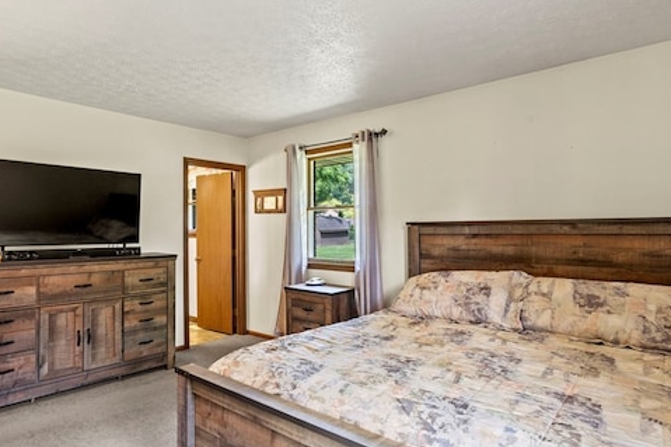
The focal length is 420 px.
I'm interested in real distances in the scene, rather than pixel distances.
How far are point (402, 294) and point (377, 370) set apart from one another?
1.50 m

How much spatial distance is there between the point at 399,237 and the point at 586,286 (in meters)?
1.64

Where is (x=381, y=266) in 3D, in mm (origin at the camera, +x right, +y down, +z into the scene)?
(438, 418, 3981)

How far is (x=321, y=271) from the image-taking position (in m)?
4.58

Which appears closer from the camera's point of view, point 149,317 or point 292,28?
point 292,28

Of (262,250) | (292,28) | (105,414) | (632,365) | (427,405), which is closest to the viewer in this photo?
(427,405)

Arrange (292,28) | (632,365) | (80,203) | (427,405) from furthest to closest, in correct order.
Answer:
(80,203), (292,28), (632,365), (427,405)

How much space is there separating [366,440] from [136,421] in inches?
90.1

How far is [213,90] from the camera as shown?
137 inches

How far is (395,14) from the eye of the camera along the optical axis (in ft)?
7.55

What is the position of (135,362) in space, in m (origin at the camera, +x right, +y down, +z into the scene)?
(-1.80, 1.25, 3.70)

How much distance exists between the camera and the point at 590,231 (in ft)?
9.38

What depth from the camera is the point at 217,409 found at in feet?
5.95

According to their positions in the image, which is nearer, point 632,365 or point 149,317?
point 632,365

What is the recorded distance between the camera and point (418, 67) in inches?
121

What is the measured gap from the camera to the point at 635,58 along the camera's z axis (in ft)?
9.12

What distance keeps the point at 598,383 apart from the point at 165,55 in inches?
119

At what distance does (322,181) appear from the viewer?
15.6ft

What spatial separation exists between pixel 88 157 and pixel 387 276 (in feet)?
10.0

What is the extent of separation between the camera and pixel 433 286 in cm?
313

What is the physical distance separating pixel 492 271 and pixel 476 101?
54.6 inches

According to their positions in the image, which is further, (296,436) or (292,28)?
(292,28)

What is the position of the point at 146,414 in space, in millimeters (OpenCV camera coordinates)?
(-1374, 1386, 2992)
